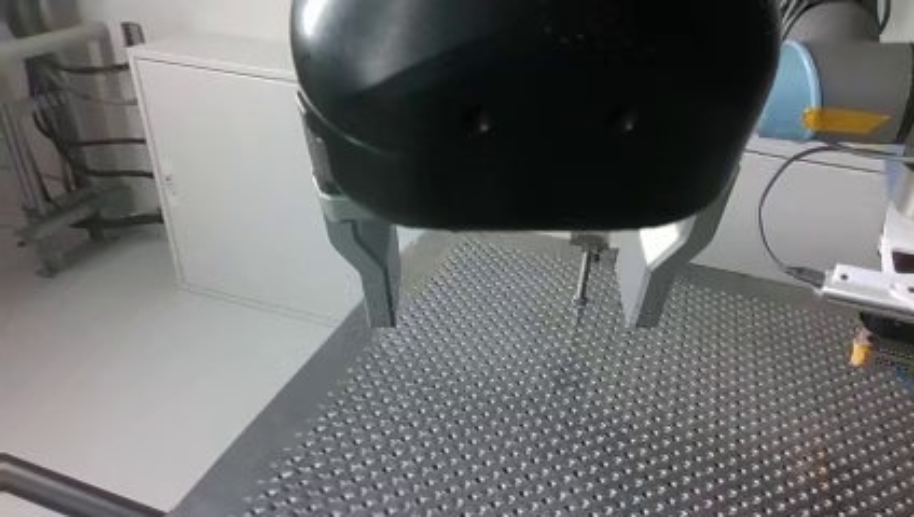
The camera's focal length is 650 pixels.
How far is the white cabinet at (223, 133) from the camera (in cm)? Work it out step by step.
True span ≈ 75.8 cm
Edge pixels: (194, 38), (278, 310)
Span in pixels = √((278 - 194)² + (310 - 38)²) = 285 px
Distance from the camera = focal length × true span / span in pixels = 650 × 75.8 / 285 = 172.9 cm
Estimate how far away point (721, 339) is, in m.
0.78
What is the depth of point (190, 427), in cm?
156.5
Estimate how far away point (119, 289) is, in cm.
203.5
